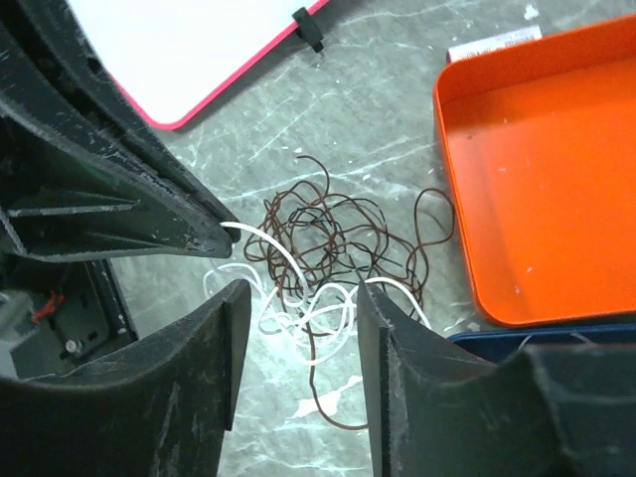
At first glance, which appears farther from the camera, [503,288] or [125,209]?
[503,288]

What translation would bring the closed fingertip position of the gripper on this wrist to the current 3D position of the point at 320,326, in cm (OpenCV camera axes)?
(0.7, 5.2, 19.6)

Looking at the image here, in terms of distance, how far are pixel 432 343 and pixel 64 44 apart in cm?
15.0

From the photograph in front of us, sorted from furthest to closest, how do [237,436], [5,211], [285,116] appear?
[285,116] → [237,436] → [5,211]

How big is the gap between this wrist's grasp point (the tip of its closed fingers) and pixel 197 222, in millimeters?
49

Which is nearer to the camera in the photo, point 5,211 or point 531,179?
point 5,211

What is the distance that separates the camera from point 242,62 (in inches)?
15.39

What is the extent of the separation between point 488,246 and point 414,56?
0.176 metres

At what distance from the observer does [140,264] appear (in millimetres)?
405

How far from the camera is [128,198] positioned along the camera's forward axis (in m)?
0.159

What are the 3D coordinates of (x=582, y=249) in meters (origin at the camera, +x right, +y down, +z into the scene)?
(0.187, 0.008, 0.302)

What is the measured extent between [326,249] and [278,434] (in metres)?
0.150

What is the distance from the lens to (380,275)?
340 mm

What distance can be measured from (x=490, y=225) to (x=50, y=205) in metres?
0.281

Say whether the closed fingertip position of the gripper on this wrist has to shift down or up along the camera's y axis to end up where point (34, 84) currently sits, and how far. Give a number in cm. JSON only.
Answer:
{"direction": "up", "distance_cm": 6.5}

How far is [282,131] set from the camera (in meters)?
0.391

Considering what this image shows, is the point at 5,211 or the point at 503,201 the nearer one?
the point at 5,211

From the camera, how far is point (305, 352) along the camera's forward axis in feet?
1.132

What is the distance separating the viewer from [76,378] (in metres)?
0.062

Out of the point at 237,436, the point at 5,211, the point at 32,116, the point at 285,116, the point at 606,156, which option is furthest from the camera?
the point at 285,116

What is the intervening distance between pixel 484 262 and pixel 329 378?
147 millimetres

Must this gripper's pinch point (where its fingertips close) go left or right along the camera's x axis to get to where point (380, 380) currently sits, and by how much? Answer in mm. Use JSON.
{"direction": "right", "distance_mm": 19}

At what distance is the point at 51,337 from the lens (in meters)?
0.402

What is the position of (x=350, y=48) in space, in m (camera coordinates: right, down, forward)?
(0.029, -0.172, 0.388)

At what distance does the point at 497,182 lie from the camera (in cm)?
32.7

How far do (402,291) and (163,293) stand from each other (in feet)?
0.704

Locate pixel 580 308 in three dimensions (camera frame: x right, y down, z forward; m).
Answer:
(0.181, 0.048, 0.294)
